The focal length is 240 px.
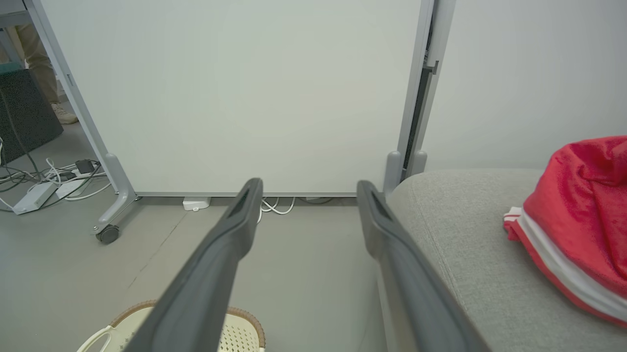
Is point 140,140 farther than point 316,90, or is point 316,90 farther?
point 140,140

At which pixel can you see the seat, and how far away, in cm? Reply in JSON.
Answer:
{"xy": [465, 230], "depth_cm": 31.0}

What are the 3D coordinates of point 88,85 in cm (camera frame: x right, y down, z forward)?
(-64.6, -26.3, 66.7)

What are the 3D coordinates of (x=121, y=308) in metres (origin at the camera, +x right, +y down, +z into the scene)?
(-0.477, 0.336, 0.583)

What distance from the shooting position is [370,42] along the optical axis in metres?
0.576

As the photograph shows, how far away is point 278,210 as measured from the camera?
2.886 feet

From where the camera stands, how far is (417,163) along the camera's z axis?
0.748 meters

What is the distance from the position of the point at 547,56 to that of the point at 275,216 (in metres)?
0.895

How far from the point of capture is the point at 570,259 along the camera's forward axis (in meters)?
0.201

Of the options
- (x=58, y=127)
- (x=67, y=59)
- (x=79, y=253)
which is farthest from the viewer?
(x=58, y=127)

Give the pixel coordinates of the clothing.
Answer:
[583, 220]

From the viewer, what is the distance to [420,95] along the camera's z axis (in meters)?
0.651

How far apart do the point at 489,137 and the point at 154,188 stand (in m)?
1.122

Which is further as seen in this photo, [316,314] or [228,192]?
[228,192]

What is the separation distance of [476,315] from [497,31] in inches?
25.03

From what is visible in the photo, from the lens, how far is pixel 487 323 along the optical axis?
8.66 inches

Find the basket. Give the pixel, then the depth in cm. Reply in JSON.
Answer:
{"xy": [240, 332], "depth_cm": 44.2}

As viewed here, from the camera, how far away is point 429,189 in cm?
40.5

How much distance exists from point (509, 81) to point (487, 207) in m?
0.471

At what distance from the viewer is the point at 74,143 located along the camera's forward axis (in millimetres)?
1498
